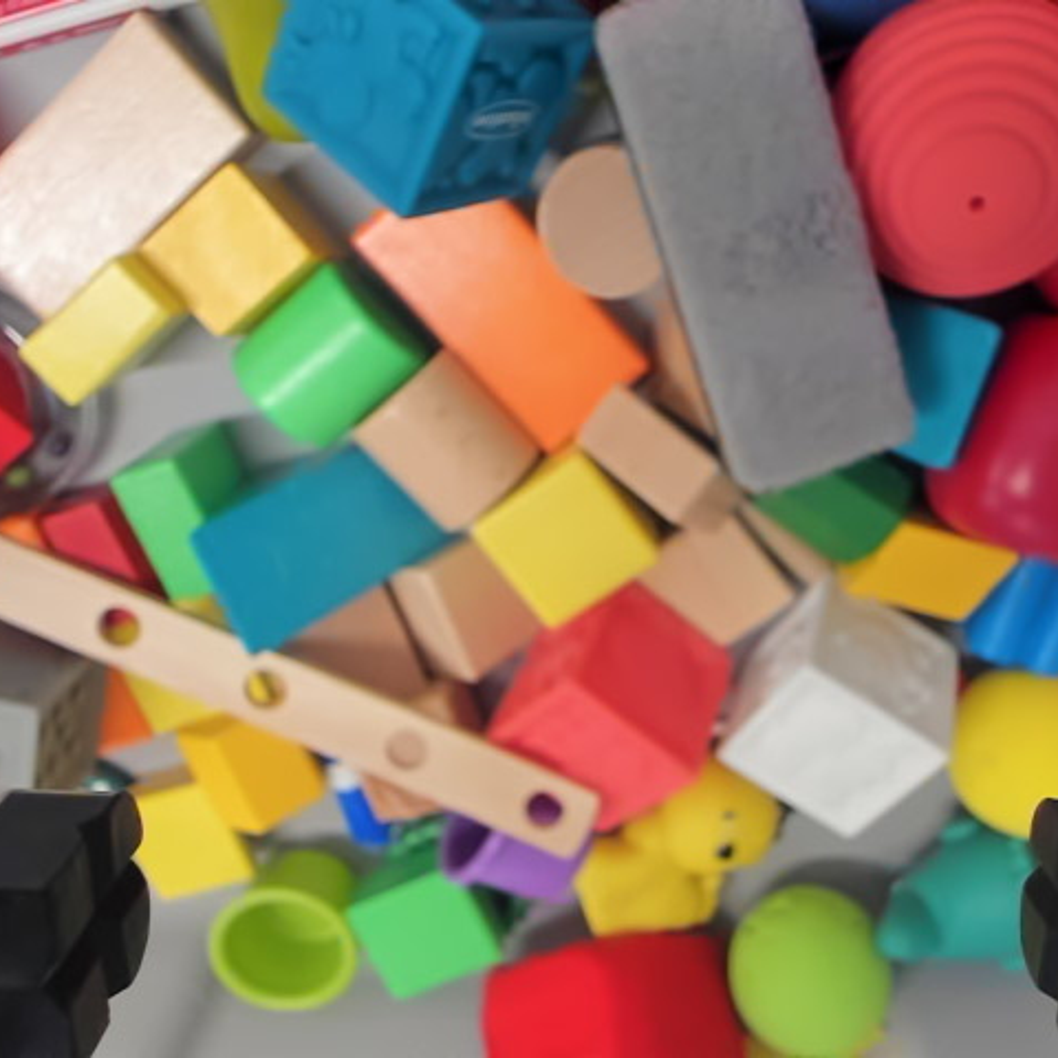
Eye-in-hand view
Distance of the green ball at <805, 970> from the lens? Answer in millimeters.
408 mm

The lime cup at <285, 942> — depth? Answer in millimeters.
447 mm

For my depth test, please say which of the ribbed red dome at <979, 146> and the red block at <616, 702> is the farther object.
the red block

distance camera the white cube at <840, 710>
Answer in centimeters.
35.1 cm

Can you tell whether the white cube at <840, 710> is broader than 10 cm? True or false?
false

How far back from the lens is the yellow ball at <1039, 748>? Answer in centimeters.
37.2 cm

